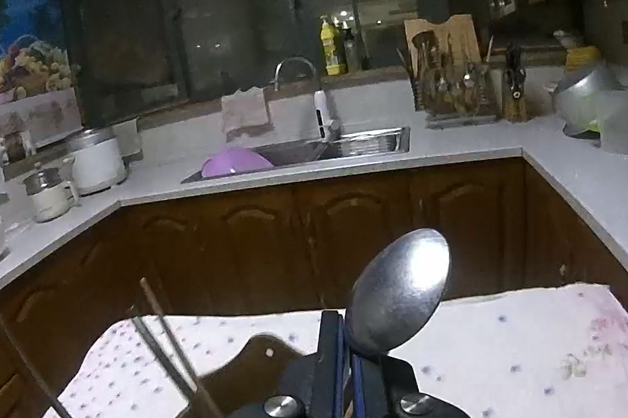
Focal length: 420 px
If I'm looking through this camera, how far away is the spoon at 398,288? Use centimeters. Round it. ~10 cm.
